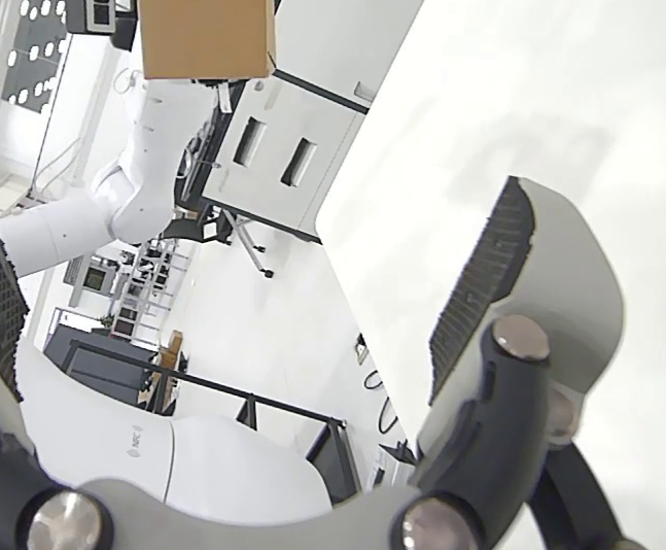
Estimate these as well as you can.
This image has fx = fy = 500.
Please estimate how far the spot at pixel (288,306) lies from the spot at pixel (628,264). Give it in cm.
264.6 centimeters
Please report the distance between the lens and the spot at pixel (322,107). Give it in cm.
111.4 centimeters
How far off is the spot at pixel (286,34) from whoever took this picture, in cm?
101.6 centimeters
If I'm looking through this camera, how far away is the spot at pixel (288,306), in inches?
116.3 inches
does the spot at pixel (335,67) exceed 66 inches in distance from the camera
No
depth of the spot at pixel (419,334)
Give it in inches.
22.0 inches
